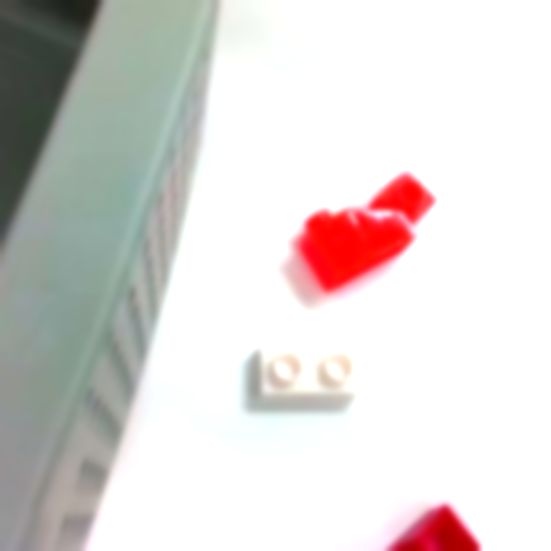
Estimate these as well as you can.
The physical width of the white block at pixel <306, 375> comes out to 2.1 centimetres.
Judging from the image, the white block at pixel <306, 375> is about 3.0 centimetres long.
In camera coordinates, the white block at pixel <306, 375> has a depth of 21.2 centimetres.
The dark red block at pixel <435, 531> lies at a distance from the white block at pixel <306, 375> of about 5.7 centimetres.
